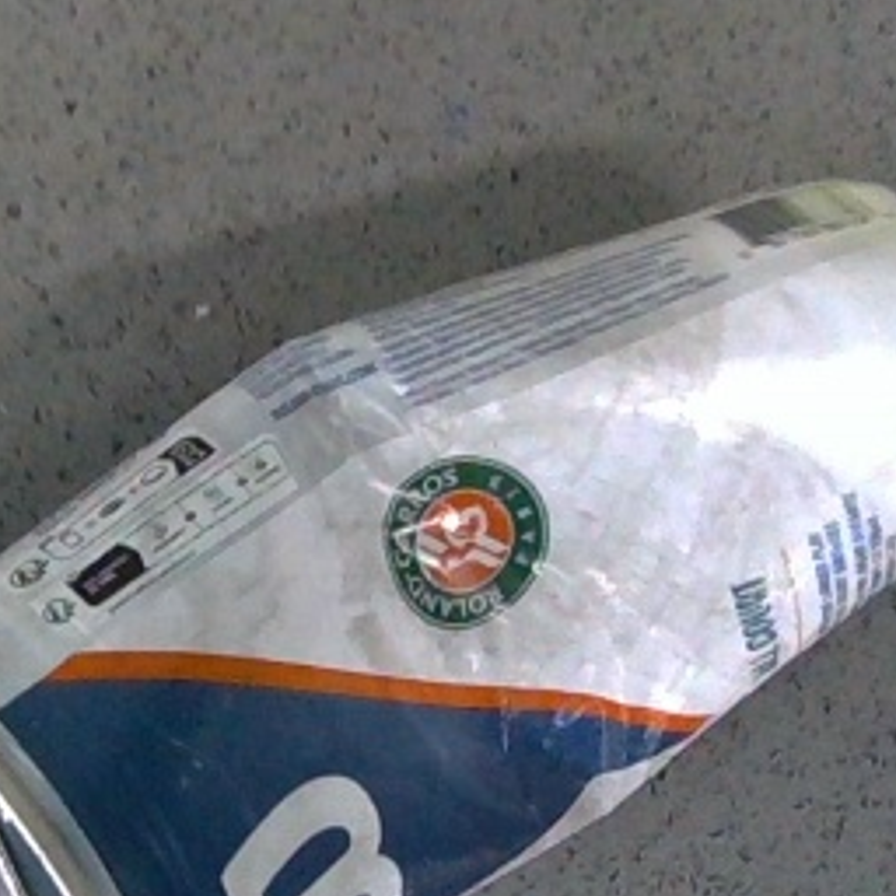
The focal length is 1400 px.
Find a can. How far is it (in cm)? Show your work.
Location: (474, 638)
Edges: (322, 332), (618, 804)
Span in pixels = √((618 − 322)² + (804 − 332)²) = 557 px
True span ≈ 8.9 cm
Depth = focal length × true span / span in pixels = 1400 × 8.9 / 557 = 22.4 cm
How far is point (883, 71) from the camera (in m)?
0.355
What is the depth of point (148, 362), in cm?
27.6
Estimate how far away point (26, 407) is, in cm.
26.6
